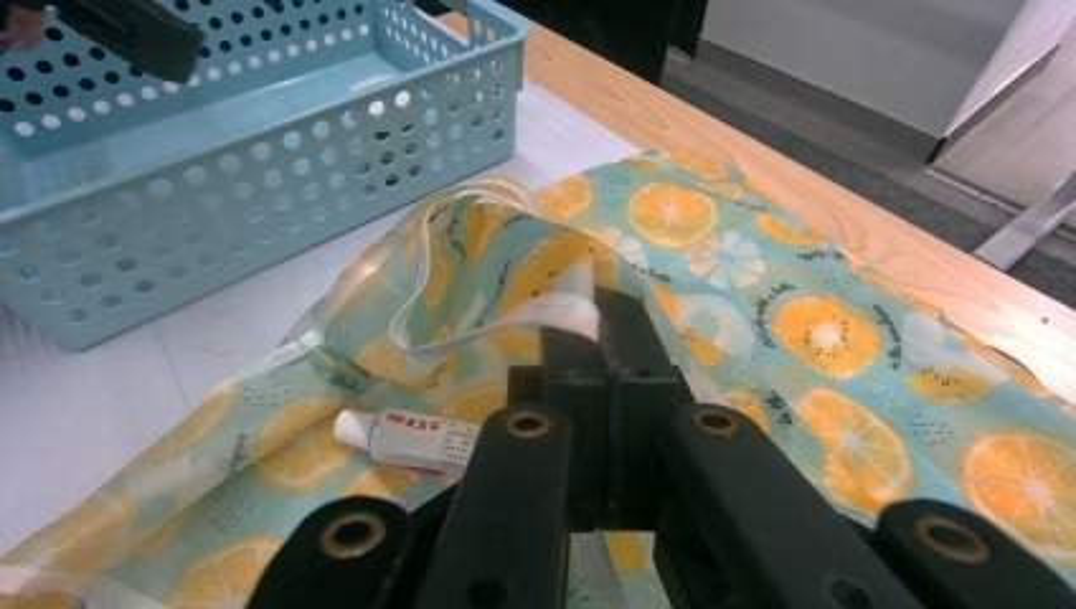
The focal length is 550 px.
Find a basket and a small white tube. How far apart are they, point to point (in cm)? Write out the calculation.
Basket: pixel (173, 183), depth ~ 23.7 cm
Small white tube: pixel (409, 437), depth ~ 21.5 cm
Gap across the image ~ 15.0 cm
Depth gap = 23.7 - 21.5 = 2.2 cm
Straight-line distance = sqrt(gap across the image**2 + depth gap**2) = sqrt(15.0**2 + 2.2**2) = 15.2 cm
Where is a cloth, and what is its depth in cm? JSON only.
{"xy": [907, 414], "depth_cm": 23.8}
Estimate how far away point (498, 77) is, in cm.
31.0
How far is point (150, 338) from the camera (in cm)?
27.0
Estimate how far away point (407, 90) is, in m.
0.28
